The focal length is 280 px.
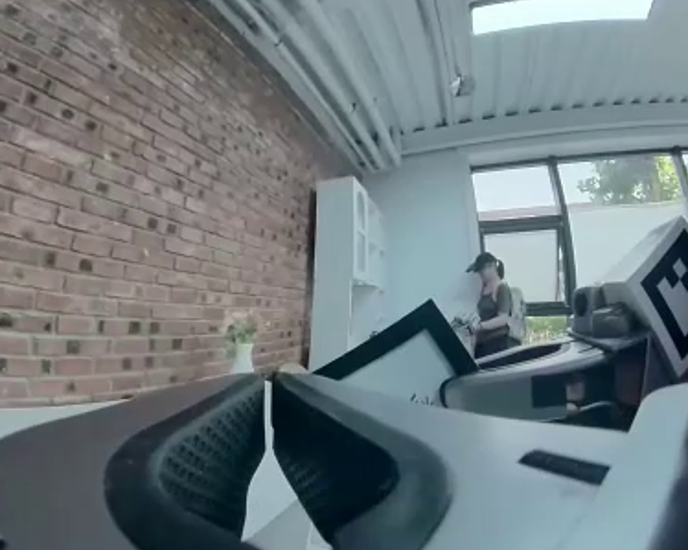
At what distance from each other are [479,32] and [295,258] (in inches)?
69.22

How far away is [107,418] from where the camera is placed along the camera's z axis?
0.178 feet

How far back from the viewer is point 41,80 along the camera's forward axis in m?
0.358

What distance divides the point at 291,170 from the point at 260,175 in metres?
0.349

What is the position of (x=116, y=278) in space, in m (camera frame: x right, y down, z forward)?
(-0.685, 0.030, 0.672)

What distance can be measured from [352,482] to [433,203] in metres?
3.062

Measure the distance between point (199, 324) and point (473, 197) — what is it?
9.132 ft

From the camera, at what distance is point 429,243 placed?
2850 mm

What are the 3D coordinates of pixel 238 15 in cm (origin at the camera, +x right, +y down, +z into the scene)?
(-50.1, -144.2, 107.7)

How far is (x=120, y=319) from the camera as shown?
68.8 cm

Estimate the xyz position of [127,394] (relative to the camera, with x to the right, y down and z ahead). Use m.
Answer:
(-0.671, 0.421, 0.706)

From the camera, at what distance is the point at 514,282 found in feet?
9.779

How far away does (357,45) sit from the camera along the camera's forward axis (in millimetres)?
1688

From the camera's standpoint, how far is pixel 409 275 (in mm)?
2859

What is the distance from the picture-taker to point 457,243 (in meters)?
2.793

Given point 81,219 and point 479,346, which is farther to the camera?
point 479,346

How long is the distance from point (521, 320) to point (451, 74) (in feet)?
7.420

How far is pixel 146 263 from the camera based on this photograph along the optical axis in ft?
2.530

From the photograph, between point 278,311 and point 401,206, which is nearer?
point 278,311

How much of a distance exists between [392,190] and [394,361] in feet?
9.731

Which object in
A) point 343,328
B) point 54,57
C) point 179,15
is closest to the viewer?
point 54,57

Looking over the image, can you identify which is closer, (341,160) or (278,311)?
(278,311)

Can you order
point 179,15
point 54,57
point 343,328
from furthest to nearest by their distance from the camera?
point 343,328, point 179,15, point 54,57
